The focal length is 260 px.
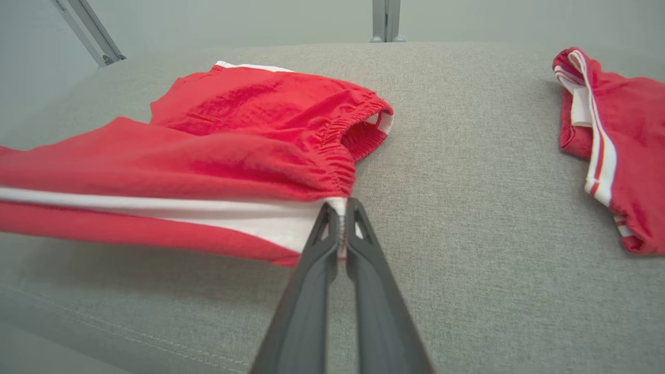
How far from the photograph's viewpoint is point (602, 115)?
21.8 centimetres

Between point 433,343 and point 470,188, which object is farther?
point 470,188

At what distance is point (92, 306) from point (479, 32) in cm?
93.9

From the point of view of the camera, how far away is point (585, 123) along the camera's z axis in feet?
0.723

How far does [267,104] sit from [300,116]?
0.150 feet

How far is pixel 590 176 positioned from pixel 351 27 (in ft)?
2.444

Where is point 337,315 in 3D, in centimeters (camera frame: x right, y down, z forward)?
(0.5, 9.1, 17.9)

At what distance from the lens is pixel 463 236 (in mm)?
192

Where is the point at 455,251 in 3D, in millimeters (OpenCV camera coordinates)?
(92, 49, 187)

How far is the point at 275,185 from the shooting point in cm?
13.6

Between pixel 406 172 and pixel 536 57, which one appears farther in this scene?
pixel 536 57

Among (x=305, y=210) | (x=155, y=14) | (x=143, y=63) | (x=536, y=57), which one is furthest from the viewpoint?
(x=155, y=14)

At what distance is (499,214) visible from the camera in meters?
0.199

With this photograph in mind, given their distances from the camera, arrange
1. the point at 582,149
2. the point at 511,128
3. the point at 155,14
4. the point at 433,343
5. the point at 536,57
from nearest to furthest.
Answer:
the point at 433,343 < the point at 582,149 < the point at 511,128 < the point at 536,57 < the point at 155,14

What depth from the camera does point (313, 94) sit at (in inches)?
10.00

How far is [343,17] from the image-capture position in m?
0.739

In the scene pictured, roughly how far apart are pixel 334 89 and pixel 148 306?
0.250 metres

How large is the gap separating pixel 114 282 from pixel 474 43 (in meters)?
0.542

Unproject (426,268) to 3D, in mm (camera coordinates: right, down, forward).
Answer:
(69, 60, 184)

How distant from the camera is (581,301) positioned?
0.160 meters

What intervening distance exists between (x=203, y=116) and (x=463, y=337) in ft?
0.979

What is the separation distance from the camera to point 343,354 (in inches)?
6.68

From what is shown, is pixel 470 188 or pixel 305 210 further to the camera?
pixel 470 188
